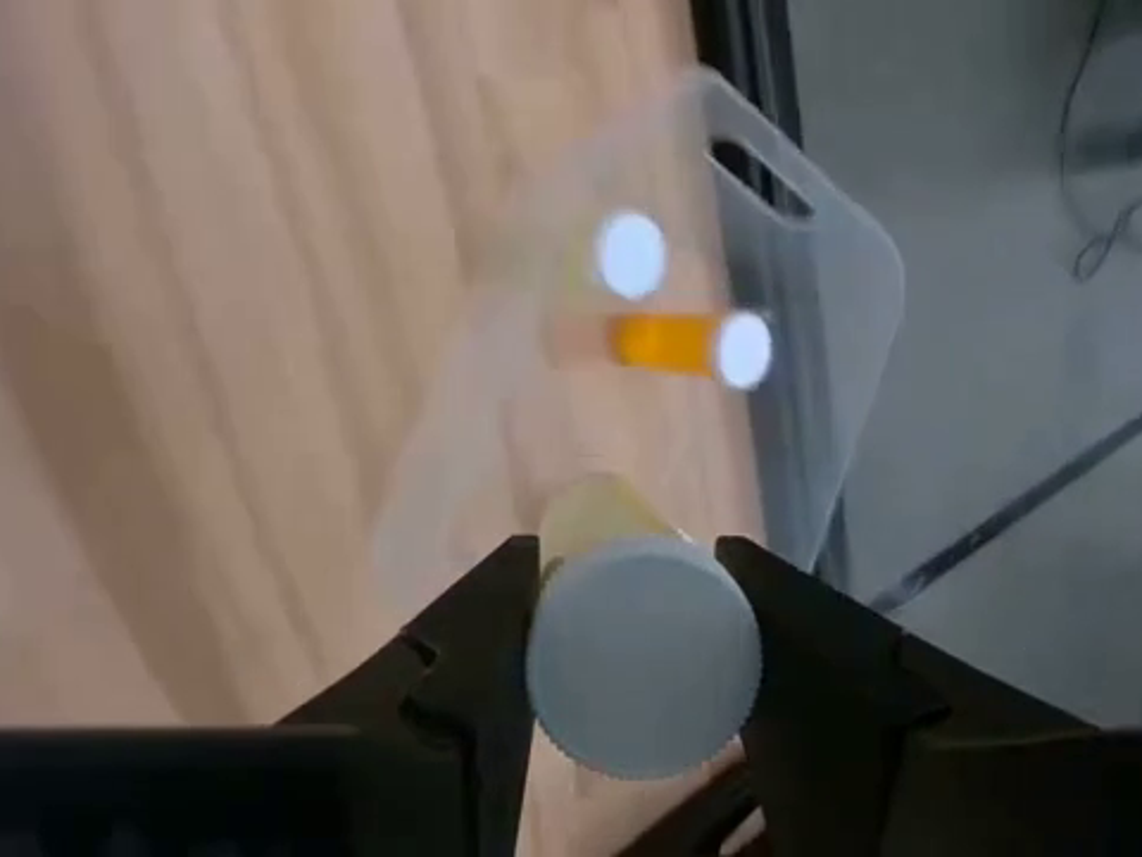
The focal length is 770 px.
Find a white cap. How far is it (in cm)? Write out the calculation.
Pixel: (641, 655)
Opposite edges: (643, 539), (643, 777)
Apparent size = 777 - 539 = 238 px
True size ≈ 2.6 cm
Distance from the camera = focal length * true size / apparent size = 770 * 2.6 / 238 = 8.4 cm
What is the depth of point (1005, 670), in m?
2.044
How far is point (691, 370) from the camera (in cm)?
29.6
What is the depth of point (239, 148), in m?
0.237
